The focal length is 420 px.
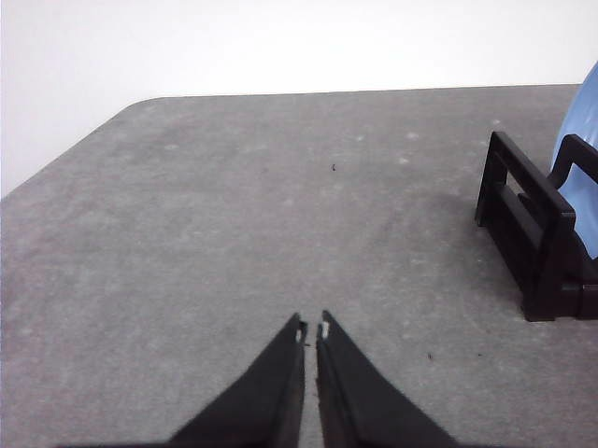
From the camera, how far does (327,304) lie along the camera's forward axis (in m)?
0.291

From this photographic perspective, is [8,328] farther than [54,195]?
No

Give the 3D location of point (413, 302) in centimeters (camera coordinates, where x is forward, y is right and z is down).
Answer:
(28.8, 6.9, 5.4)

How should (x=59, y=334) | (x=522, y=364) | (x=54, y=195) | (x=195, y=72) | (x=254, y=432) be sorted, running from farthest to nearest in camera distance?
(x=195, y=72) → (x=54, y=195) → (x=59, y=334) → (x=522, y=364) → (x=254, y=432)

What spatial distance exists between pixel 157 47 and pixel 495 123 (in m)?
0.531

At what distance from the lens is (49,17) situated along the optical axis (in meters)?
0.678

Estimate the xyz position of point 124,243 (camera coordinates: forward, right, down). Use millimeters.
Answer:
(370, -162, 17)

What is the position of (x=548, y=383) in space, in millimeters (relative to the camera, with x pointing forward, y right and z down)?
(231, 129, 87)

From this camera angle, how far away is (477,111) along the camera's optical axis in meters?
0.584

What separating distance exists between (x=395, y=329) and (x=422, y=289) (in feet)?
0.140

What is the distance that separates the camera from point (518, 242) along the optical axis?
290 mm

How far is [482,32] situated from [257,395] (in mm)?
696

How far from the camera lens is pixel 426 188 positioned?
1.370ft

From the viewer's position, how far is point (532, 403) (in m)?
0.222

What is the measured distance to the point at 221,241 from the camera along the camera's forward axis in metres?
0.363

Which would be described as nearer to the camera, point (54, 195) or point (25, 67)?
point (54, 195)

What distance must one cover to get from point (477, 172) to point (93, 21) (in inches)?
24.81

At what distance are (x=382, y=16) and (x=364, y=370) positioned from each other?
2.143 feet

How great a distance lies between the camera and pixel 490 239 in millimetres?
342

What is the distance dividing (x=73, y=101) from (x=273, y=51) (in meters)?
0.367

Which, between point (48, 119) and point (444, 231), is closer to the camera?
point (444, 231)

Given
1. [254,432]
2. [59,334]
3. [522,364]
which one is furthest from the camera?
[59,334]

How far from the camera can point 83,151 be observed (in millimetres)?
557
